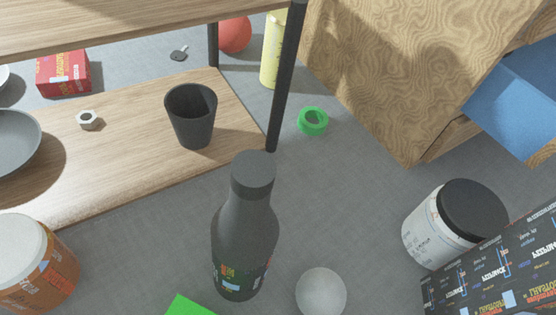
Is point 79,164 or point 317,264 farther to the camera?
point 79,164

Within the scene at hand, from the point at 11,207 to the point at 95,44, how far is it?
0.277m

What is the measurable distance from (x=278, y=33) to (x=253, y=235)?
352mm

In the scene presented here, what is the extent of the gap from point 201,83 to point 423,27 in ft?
1.157

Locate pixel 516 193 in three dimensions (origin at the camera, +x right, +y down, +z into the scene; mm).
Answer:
(384, 58, 533)

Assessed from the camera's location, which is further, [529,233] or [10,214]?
[10,214]

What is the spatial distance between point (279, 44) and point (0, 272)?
1.420 feet

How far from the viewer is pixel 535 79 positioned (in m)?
0.504

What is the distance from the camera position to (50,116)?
0.489m

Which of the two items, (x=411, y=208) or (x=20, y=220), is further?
(x=411, y=208)

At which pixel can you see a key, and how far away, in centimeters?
(179, 54), 61.5 centimeters

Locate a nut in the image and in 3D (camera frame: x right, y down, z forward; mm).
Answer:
(86, 116), at (-283, -61, 491)

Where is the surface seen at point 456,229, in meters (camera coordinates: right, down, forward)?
(0.195, 0.078, 0.363)

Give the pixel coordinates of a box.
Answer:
[63, 74]

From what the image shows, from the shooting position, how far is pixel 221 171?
482 mm

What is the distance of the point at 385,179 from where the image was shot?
515 mm

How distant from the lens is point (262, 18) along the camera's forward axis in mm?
728

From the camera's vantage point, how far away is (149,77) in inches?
22.61

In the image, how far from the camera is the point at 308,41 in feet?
2.017

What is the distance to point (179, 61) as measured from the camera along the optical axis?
1.994 feet
